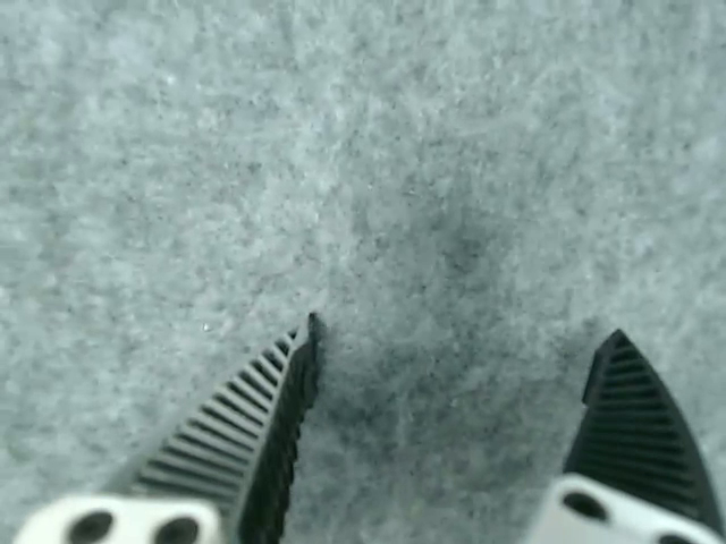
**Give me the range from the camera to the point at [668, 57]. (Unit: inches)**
5.2 in

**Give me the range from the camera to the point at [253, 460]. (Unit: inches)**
3.4 in

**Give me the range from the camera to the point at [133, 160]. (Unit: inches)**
4.4 in

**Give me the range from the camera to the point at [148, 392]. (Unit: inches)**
4.8 in

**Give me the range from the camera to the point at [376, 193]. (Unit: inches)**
4.8 in

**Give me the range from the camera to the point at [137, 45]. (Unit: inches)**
4.2 in

